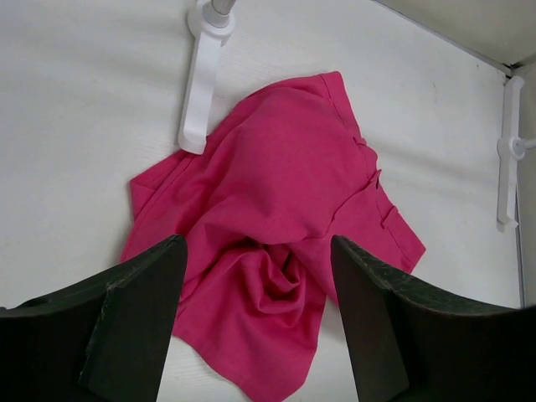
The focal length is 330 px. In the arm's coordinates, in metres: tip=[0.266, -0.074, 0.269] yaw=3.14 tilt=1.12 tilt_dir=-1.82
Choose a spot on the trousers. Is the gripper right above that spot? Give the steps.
Trousers: at (276, 193)
Where the gripper would land: (164, 255)
Gap right in the picture: about 0.097 m
Gap up in the picture: about 0.062 m
Picture right, in the arm's axes = (cos(yaw), sin(yaw)) = (cos(3.14), sin(3.14)) = (-1.000, 0.002)
Picture up, in the arm's axes = (-sin(yaw), cos(yaw)) = (-0.002, -1.000)
Move = gap right * picture right + gap up * picture up = 0.097 * (-1.000, 0.002) + 0.062 * (-0.002, -1.000) = (-0.097, -0.062) m
Target = tip + move = (0.266, -0.074) + (-0.097, -0.062) = (0.169, -0.136) m
Distance to move = sqrt((-0.097)^2 + (-0.062)^2) = 0.115 m
Lined up (within 0.02 m)? 0.115 >= 0.02, so no
